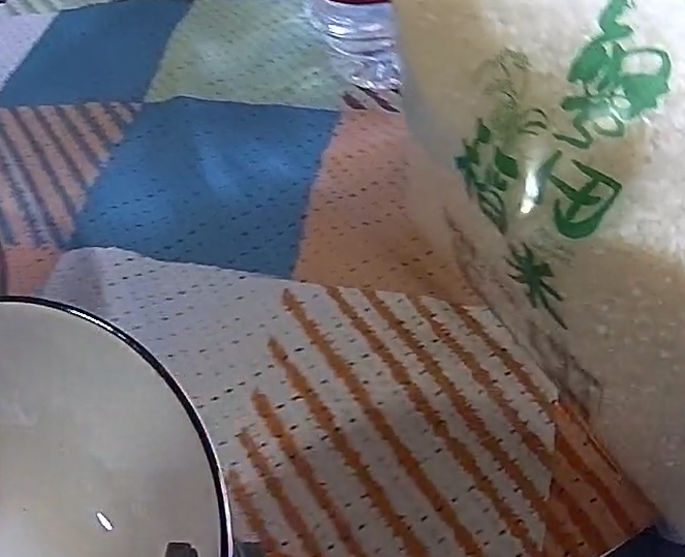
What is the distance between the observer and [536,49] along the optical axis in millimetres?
205

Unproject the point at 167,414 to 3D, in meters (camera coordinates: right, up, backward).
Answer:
(-0.036, -0.028, -0.154)

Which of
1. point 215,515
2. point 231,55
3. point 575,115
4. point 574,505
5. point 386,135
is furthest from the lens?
point 231,55

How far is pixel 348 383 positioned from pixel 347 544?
67 mm

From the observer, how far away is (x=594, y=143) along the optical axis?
19.4cm

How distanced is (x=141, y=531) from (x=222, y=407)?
144mm

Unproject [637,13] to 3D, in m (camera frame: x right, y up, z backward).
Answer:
(0.080, 0.072, -0.188)

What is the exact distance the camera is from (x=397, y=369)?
0.306 m

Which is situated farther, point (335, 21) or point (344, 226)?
point (335, 21)

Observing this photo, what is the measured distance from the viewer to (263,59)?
0.461 m

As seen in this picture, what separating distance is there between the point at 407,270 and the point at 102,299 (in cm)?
14.0

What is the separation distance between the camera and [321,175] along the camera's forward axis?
38.3cm

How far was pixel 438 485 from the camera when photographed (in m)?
0.274

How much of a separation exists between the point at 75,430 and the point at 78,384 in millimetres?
12

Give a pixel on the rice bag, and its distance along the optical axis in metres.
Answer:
(674,254), 0.173 metres

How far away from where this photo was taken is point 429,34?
0.232 meters

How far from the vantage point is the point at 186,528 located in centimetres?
15.3

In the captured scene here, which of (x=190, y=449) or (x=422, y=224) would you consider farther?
(x=422, y=224)
